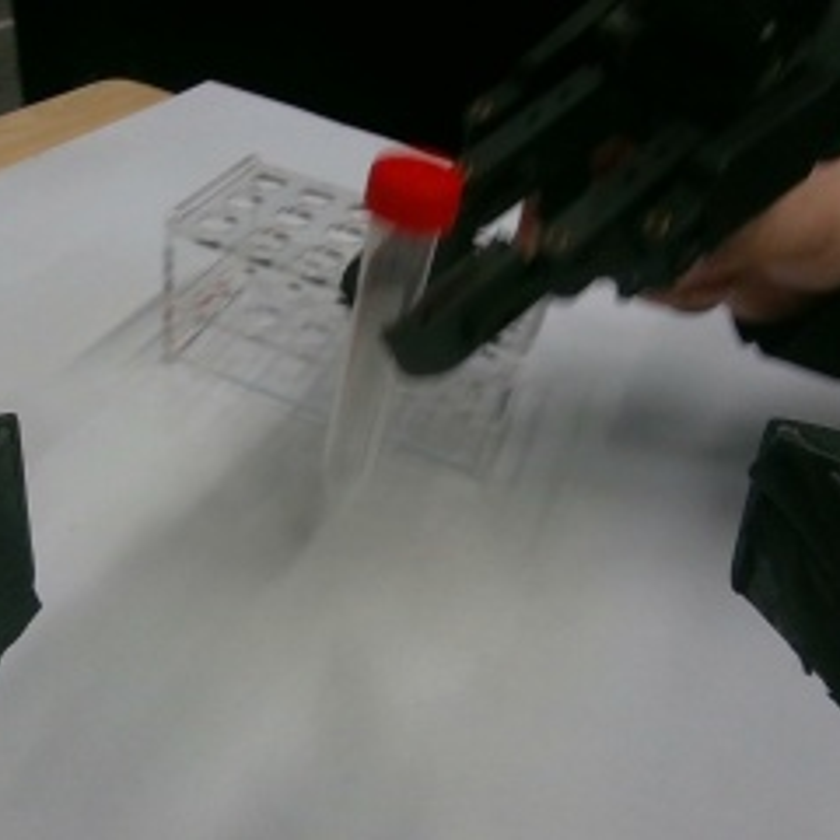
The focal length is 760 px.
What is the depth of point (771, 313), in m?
0.250
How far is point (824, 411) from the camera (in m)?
0.389
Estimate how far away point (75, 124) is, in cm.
58.0
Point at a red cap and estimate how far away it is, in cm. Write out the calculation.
Pixel: (411, 197)
Endpoints: (370, 183), (456, 200)
Span in the image = √((456 − 370)² + (200 − 183)²) = 88 px
Physical span ≈ 1.9 cm
Depth = focal length × physical span / span in the image = 760 × 1.9 / 88 = 16.4 cm
